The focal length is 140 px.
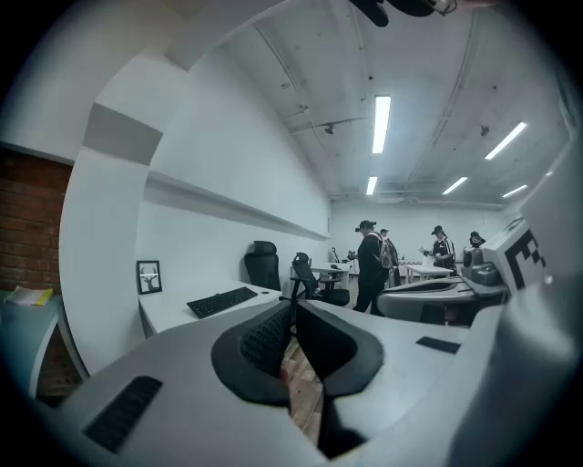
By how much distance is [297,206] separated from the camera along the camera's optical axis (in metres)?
2.364

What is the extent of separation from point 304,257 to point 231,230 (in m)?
1.163

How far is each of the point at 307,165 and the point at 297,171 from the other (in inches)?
27.10

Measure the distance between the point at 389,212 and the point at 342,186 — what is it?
2.165 meters

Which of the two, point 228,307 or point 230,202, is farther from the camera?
point 230,202

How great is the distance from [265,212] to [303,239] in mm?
1637

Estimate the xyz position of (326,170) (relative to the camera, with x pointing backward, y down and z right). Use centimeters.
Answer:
(-336.7, -162.6, 88.7)

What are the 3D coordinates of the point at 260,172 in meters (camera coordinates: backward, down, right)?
(-1.454, -0.667, -0.356)

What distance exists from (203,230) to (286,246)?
1.484 metres

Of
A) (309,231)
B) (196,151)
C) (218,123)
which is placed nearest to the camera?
(196,151)

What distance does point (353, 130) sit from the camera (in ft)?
6.818

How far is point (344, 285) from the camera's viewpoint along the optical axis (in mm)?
2263

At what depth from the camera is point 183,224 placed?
2.826 feet

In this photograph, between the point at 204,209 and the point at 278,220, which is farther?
the point at 278,220

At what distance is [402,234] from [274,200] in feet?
16.252

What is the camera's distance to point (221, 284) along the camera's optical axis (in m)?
1.038

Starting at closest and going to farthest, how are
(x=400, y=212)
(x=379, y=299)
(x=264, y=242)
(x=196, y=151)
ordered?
(x=379, y=299) → (x=196, y=151) → (x=264, y=242) → (x=400, y=212)

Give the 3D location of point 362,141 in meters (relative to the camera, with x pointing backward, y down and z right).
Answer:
(-2.331, -1.839, 1.411)

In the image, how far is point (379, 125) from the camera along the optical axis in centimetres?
154.7

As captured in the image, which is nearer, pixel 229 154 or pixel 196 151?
pixel 196 151

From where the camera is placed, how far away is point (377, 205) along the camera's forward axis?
4.747 meters

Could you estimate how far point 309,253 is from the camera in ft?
10.965

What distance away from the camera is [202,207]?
1.007 m
